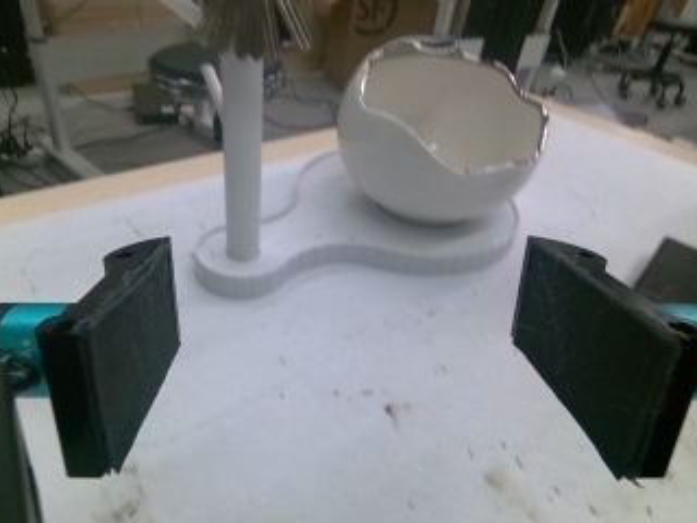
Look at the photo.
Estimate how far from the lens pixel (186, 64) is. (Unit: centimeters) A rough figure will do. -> 102
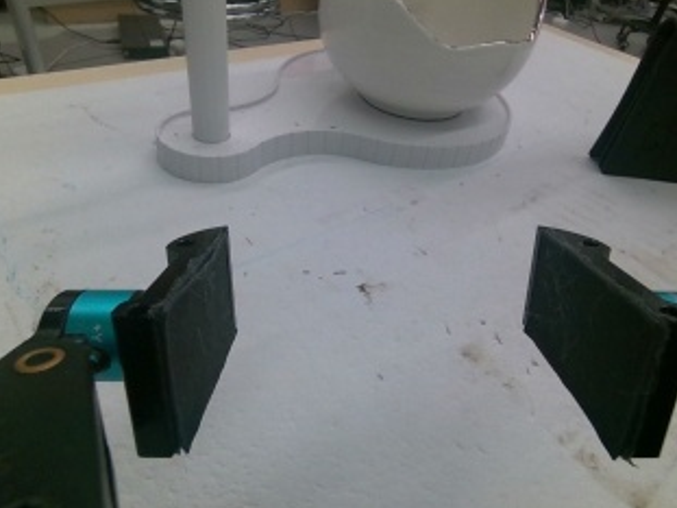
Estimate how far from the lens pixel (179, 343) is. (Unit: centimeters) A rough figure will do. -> 8
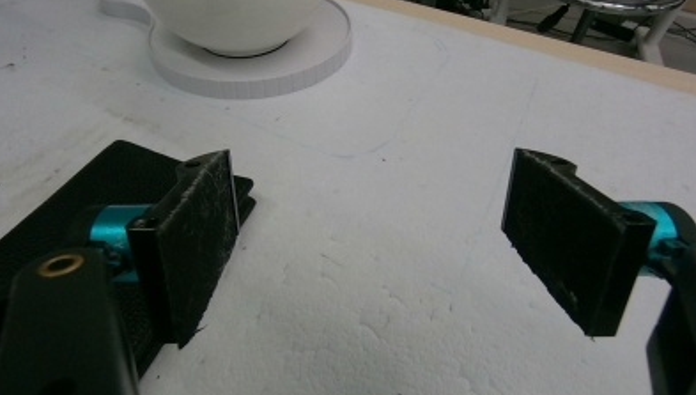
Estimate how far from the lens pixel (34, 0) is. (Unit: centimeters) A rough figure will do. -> 37
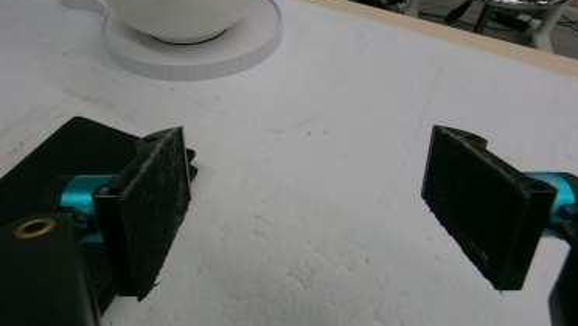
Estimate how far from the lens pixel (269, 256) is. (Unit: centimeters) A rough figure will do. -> 18
